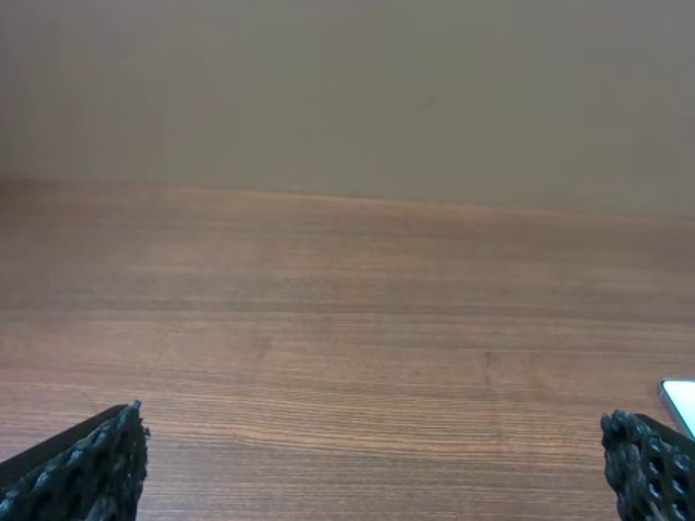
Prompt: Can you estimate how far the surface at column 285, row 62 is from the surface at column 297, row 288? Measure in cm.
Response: 27.1 centimetres

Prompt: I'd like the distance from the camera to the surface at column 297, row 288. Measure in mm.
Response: 451 millimetres

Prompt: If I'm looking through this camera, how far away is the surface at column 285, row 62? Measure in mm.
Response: 562 millimetres

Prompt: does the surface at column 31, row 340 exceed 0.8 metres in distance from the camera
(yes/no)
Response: no

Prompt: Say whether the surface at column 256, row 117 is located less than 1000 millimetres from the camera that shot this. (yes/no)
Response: yes

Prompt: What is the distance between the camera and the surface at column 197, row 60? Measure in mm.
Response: 572 millimetres

